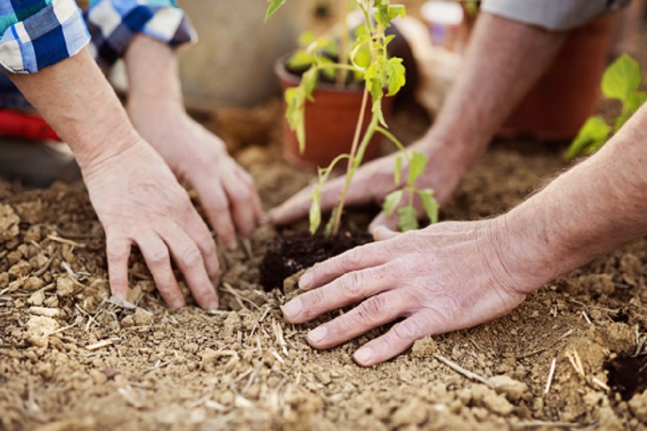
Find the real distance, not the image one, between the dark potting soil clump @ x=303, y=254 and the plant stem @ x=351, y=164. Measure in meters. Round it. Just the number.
0.08
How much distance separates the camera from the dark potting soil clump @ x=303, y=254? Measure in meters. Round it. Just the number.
0.76
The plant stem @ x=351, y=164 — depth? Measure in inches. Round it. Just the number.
30
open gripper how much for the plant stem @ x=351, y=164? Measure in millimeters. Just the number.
7
